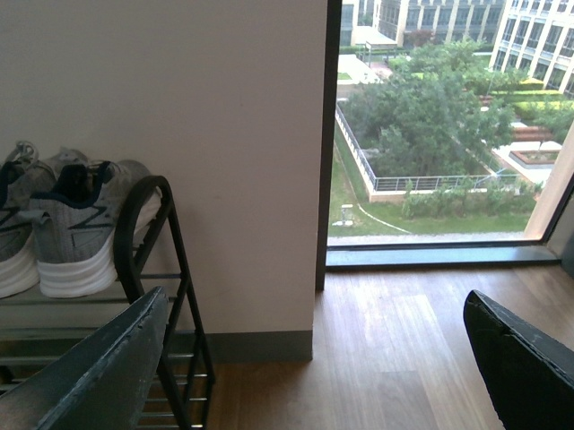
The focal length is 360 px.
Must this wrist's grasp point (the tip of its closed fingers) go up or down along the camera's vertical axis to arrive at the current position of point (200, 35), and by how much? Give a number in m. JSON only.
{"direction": "up", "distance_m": 0.265}

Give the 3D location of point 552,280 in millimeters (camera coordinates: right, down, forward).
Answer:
(827, 192, 1105)

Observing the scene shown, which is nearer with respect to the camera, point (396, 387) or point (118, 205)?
point (118, 205)

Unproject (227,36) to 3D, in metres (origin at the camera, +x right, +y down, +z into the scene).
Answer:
(-0.079, -0.243, 0.470)

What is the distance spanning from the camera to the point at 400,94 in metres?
0.866

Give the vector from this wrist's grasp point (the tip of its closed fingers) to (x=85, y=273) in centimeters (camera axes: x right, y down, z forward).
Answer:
(-21.7, 3.4, 26.7)

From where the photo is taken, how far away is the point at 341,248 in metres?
1.173

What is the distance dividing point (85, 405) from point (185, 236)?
581 mm

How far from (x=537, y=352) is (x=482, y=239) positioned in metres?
1.204

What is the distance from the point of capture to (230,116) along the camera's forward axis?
0.528m

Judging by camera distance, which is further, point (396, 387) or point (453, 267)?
point (453, 267)

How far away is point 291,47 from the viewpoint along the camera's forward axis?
1.583ft

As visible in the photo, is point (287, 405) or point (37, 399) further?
point (287, 405)

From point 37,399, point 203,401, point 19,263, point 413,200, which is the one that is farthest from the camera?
point 413,200

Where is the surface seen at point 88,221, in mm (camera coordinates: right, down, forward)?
(-206, 2, 367)

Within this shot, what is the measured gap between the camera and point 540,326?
96.6 centimetres

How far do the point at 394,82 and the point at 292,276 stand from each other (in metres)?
0.521

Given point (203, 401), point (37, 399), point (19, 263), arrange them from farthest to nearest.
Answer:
point (203, 401), point (19, 263), point (37, 399)

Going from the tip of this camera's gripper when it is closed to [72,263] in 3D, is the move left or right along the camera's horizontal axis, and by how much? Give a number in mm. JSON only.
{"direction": "left", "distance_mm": 228}

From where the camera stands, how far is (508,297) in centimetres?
104.8

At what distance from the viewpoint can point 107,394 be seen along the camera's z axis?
71mm

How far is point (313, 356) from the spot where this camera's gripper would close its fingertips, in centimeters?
86.5

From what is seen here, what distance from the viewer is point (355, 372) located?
2.823ft

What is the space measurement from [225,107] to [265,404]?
2.120 ft

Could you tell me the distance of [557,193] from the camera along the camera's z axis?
3.499 feet

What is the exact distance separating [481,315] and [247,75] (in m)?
0.478

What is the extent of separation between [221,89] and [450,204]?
2.673 feet
